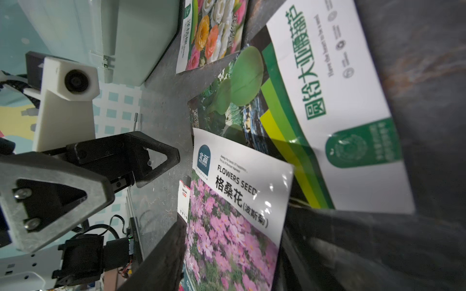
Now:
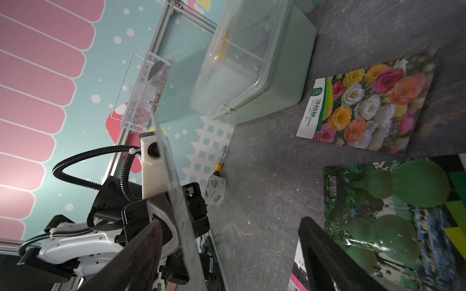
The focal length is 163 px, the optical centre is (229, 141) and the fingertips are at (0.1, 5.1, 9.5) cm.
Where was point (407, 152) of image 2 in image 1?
[242, 44]
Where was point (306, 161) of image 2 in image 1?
[184, 100]
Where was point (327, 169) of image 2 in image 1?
[190, 104]
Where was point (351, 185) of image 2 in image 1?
[207, 112]
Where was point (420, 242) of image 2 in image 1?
[247, 144]
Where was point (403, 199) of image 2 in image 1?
[236, 104]
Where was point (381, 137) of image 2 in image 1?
[226, 38]
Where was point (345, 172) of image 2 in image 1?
[202, 99]
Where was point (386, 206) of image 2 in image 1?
[227, 120]
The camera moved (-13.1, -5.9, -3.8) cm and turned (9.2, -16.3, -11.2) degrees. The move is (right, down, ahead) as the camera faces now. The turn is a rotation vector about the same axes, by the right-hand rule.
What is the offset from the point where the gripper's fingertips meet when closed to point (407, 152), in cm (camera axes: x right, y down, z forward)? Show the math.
Match in image 1: (242, 44)
Lens distortion: small
Without the rotation = (242, 44) rotated by (-9.2, 16.3, 11.2) degrees = (305, 79)
Shift in x = 305 - 407 = -102 px
Pixels from centre = 305 - 229 = 76 px
Depth = (focal length · move right - pixels from centre · move ahead) / shift = (163 · (-13.1) - 76 · (-3.8)) / (-102) = (-2135.3 - (-288.8)) / (-102) = -1846.5 / (-102) = 18.1 cm
Right of the camera = (x - centre x) · depth / focal length = (407 - 229) · 18.1 / 163 = 19.8 cm
Down from the camera = (y - centre y) · depth / focal length = (152 - 141) · 18.1 / 163 = 1.2 cm
From the fingertips = (right, down, depth) - fingertips = (19.8, 1.2, 18.1) - (0.1, 5.1, 9.5) = (19.7, -3.9, 8.6) cm
Between the fingers? no
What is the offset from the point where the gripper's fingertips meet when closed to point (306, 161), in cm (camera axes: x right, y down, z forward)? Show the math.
Match in image 1: (184, 100)
Lens distortion: small
Without the rotation = (184, 100) rotated by (-9.2, 16.3, 11.2) degrees = (238, 125)
Shift in x = 238 - 306 = -68 px
Pixels from centre = 238 - 229 = 9 px
Depth = (focal length · move right - pixels from centre · move ahead) / shift = (163 · (-13.1) - 9 · (-3.8)) / (-68) = (-2135.3 - (-34.2)) / (-68) = -2101.1 / (-68) = 30.9 cm
Right of the camera ≈ 14.8 cm
Down from the camera ≈ 3.7 cm
From the fingertips = (right, down, depth) - fingertips = (14.8, 3.7, 30.9) - (0.1, 5.1, 9.5) = (14.7, -1.4, 21.4) cm
Between the fingers? no
